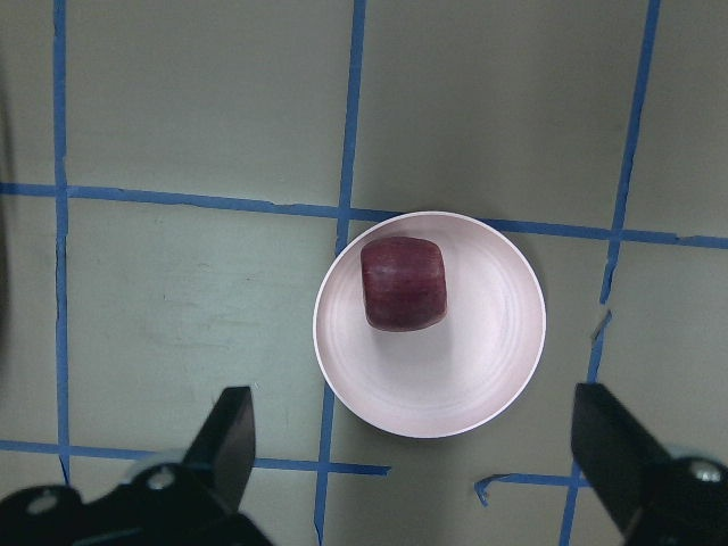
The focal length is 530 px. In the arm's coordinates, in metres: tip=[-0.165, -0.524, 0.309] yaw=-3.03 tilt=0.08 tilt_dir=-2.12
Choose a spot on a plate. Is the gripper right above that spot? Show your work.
Plate: pixel (436, 381)
Where the gripper would land: (381, 279)
Offset right in the picture ≈ 0.051 m
Offset up in the picture ≈ -0.105 m
Picture right, in the arm's axes = (cos(yaw), sin(yaw)) = (cos(-3.03), sin(-3.03)) = (-0.994, -0.111)
Picture up, in the arm's axes = (-sin(yaw), cos(yaw)) = (0.111, -0.994)
Move = offset right · picture right + offset up · picture up = 0.051 · (-0.994, -0.111) + (-0.105) · (0.111, -0.994) = (-0.062, 0.099) m
New position = tip + move = (-0.165, -0.524) + (-0.062, 0.099) = (-0.227, -0.425) m
Length of the move = √((-0.062)² + 0.099²) = 0.117 m
Lined up (within 0.02 m)? 0.117 ≥ 0.02, so no
